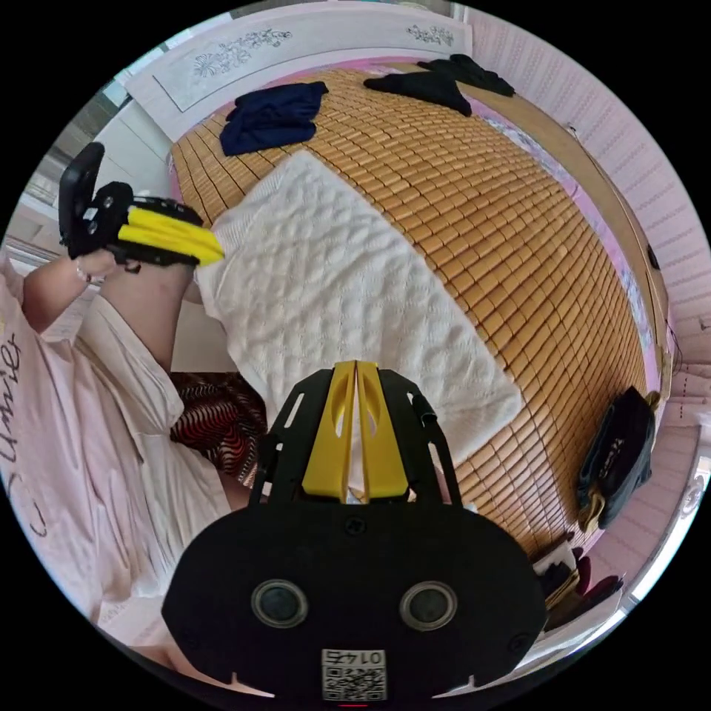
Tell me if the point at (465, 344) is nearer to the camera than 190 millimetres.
No
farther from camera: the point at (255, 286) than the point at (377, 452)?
Yes
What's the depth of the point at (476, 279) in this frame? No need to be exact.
255 millimetres
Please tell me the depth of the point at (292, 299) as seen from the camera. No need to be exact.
244 millimetres
